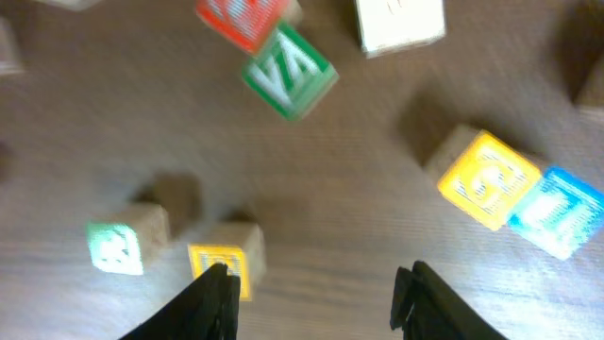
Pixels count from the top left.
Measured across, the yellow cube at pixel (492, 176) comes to 0.03 m.
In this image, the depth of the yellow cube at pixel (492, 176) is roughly 0.13 m.
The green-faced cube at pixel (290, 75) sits 0.13 m from the camera.
